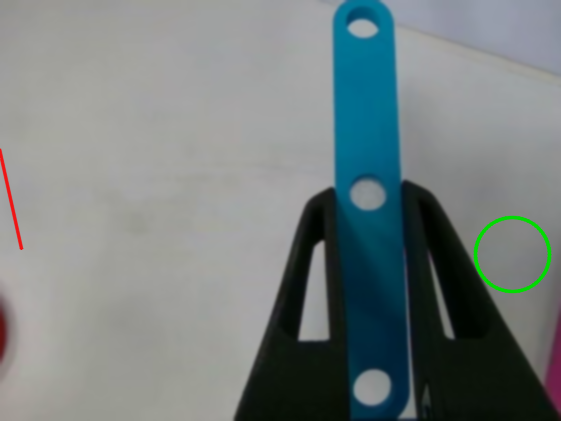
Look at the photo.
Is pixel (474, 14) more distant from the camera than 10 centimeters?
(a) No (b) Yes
(b) Yes
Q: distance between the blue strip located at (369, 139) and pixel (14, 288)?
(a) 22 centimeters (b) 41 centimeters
(a) 22 centimeters
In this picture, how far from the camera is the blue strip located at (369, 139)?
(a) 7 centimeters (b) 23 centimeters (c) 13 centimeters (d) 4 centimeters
(c) 13 centimeters
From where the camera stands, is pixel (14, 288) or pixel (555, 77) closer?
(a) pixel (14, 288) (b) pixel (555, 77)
(b) pixel (555, 77)
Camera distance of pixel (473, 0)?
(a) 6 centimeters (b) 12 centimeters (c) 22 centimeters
(c) 22 centimeters
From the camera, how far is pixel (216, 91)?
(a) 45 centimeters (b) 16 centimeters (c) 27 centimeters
(c) 27 centimeters
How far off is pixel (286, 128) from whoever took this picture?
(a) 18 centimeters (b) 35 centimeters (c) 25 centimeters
(c) 25 centimeters
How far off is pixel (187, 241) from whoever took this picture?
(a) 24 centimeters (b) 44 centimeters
(a) 24 centimeters
